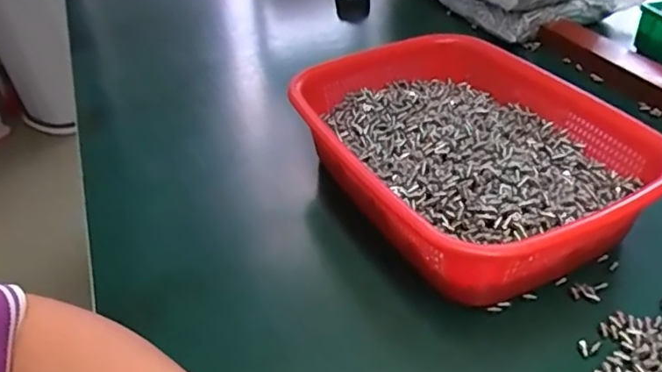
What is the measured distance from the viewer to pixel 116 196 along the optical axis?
1.832 feet

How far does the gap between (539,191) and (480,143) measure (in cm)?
6.4

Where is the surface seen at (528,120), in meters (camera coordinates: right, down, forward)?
(0.170, -0.056, 0.469)

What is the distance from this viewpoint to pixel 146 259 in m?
0.589

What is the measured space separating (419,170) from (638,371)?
0.197 meters

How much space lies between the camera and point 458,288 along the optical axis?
35.7 centimetres

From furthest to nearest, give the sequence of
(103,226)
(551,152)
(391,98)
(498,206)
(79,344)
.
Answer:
(103,226), (391,98), (551,152), (498,206), (79,344)

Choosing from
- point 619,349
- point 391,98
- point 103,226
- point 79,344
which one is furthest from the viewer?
point 103,226

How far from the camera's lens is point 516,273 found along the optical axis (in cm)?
33.8

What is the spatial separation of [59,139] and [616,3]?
178.3 centimetres

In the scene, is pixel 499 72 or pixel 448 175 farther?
pixel 499 72

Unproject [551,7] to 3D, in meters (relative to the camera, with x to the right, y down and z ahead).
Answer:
(0.275, -0.221, 0.687)

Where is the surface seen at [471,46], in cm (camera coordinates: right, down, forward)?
(13.4, -13.2, 52.6)

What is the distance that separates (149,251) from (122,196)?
0.070 meters

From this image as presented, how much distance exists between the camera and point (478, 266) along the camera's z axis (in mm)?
336

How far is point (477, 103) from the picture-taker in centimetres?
48.9

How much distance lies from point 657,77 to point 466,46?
21.3cm

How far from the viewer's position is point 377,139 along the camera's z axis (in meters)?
0.465

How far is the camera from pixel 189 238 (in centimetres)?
59.1

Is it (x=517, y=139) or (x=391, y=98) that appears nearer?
(x=517, y=139)

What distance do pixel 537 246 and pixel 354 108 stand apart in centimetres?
24.7

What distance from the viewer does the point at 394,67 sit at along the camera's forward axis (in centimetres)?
54.1
